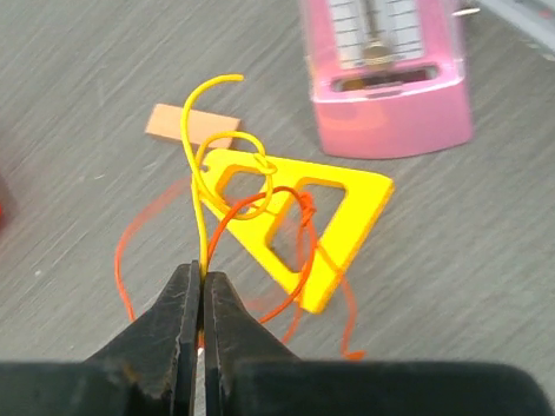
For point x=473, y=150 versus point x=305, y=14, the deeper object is point x=473, y=150.
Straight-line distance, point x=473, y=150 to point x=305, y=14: 14.3cm.
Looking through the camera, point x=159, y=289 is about 36.7cm away.
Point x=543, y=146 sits 32.1cm from the camera.
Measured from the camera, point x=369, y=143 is 32.8cm away.
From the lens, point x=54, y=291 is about 39.3cm away.
